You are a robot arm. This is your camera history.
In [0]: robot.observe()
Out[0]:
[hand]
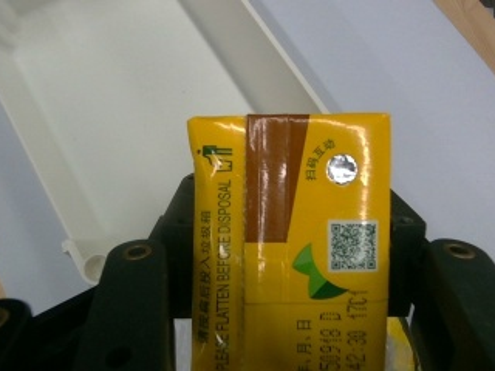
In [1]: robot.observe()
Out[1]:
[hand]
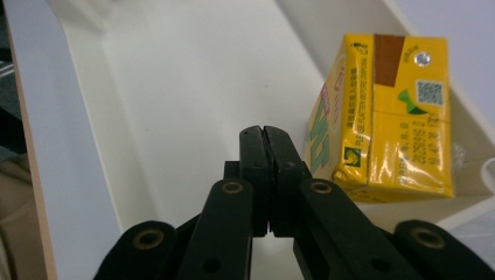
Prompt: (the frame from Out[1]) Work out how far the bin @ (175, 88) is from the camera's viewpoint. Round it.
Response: 23 cm

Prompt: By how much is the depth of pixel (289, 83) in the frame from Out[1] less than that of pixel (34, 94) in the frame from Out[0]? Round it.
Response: 10 cm

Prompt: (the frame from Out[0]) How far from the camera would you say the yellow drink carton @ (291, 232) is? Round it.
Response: 7 cm

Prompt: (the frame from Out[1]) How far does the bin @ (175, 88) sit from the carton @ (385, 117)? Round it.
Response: 18 cm

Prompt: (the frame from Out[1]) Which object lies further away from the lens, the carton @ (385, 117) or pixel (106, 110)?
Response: pixel (106, 110)

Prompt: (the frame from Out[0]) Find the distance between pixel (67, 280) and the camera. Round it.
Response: 28 cm

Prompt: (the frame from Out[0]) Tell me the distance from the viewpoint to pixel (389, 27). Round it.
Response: 35 cm

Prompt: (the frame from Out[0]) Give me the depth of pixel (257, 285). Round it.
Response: 7 cm

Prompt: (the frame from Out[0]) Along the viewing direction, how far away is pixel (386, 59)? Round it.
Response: 34 cm

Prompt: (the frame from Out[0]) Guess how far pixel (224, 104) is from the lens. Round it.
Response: 32 cm

